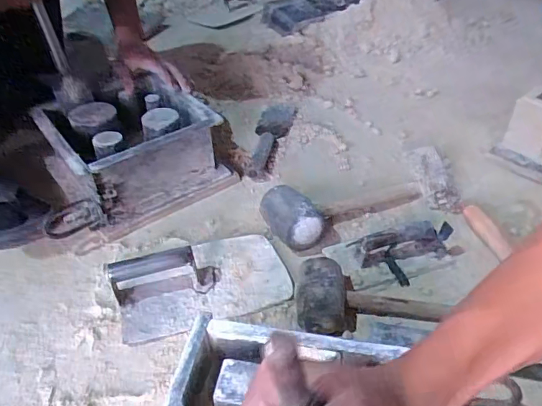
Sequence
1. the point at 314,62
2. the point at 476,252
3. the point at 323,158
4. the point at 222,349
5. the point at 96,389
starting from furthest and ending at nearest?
the point at 314,62, the point at 323,158, the point at 476,252, the point at 96,389, the point at 222,349

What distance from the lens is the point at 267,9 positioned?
1.322 meters

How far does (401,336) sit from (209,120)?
0.426 meters

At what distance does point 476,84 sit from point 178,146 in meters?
0.786

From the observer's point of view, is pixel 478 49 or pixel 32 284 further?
pixel 478 49

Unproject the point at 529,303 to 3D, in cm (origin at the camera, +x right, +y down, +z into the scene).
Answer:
(14.9, 5.8, 27.5)

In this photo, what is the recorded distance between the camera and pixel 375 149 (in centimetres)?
92.6

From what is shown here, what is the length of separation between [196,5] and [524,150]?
104.4 cm

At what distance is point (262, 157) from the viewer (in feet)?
2.747

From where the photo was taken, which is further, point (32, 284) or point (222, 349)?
point (32, 284)

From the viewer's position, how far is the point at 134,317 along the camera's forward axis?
0.614m

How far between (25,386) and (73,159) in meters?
0.301

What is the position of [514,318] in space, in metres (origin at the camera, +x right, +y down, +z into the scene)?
(0.139, 0.066, 0.272)

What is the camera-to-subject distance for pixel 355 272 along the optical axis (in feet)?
2.201

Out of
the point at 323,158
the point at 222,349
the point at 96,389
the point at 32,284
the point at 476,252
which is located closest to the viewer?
the point at 222,349

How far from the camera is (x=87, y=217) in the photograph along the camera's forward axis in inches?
27.07

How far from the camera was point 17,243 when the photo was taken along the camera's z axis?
0.712 meters

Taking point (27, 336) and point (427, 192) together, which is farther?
point (427, 192)

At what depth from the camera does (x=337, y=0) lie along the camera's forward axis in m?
1.371

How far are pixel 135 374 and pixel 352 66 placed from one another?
36.24 inches

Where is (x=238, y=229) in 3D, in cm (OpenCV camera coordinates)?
(-4.9, 4.1, 73.7)

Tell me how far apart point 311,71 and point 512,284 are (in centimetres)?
96.8

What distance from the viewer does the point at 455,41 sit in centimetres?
130.9
